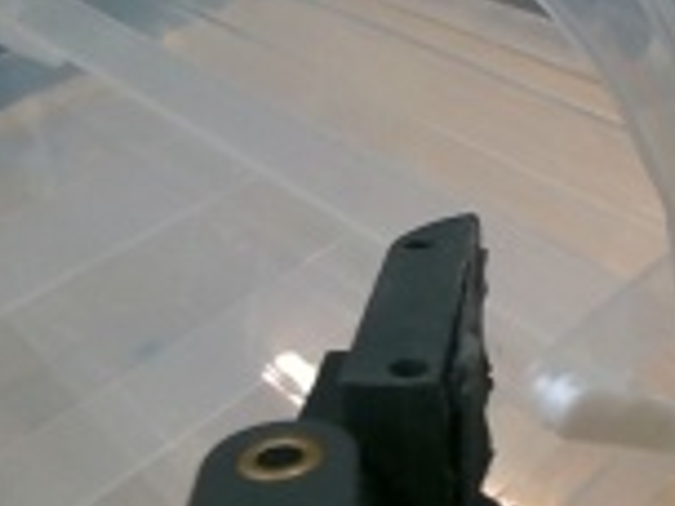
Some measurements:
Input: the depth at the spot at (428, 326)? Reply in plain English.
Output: Roughly 3.2 in.
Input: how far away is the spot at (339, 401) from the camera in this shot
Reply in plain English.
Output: I'd estimate 2.9 in.
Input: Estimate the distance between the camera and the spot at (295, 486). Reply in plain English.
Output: Estimated at 2.6 in.
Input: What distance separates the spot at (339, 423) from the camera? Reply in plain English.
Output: It's 3.0 in away.
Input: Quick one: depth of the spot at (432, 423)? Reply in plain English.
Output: It's roughly 2.9 in from the lens.
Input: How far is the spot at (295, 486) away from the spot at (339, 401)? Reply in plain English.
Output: Estimated: 0.4 in.
